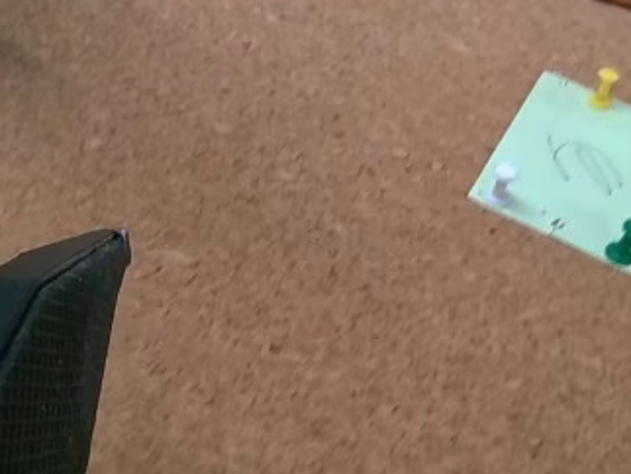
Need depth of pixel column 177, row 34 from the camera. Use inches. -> 10.0 inches
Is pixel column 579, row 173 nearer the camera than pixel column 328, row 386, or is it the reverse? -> pixel column 328, row 386
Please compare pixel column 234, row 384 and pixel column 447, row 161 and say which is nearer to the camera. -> pixel column 234, row 384
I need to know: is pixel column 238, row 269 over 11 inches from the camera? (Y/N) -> N
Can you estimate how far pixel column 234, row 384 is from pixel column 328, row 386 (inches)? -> 0.8 inches
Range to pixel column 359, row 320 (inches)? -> 7.3 inches
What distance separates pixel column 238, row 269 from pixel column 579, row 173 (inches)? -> 4.3 inches
